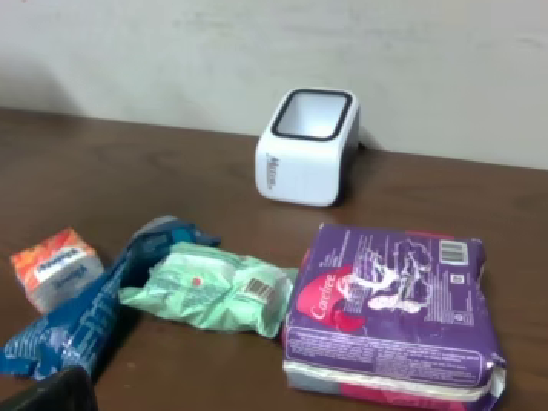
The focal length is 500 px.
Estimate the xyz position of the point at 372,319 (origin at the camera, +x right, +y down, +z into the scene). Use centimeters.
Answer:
(5.5, 6.4, 27.1)

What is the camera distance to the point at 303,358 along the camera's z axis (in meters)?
0.28

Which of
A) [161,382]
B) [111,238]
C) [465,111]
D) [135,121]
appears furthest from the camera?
[135,121]

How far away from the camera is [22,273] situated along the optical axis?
1.278 feet

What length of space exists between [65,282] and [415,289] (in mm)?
251

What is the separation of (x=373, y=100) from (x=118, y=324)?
15.07 inches

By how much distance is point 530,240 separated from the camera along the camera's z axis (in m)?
0.42

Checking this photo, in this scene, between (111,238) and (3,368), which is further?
(111,238)

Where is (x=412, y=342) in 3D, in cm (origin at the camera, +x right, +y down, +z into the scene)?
(7.4, 7.4, 25.7)

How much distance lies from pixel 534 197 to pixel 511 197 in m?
0.02

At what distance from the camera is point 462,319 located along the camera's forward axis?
26.5cm

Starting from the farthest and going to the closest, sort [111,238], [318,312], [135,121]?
[135,121] > [111,238] > [318,312]

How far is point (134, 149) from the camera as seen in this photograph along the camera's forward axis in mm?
671

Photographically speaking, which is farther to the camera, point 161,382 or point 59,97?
point 59,97

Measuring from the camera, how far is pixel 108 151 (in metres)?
0.67

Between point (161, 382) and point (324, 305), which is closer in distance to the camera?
point (324, 305)

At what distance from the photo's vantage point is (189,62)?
0.68m

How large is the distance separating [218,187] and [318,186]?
12.3 cm

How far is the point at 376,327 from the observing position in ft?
0.88

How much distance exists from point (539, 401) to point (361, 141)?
40.4cm

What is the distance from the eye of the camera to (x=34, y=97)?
2.714 ft

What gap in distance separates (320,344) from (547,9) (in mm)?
416

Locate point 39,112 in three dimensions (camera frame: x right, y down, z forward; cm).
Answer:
(-36.2, -14.4, 83.6)
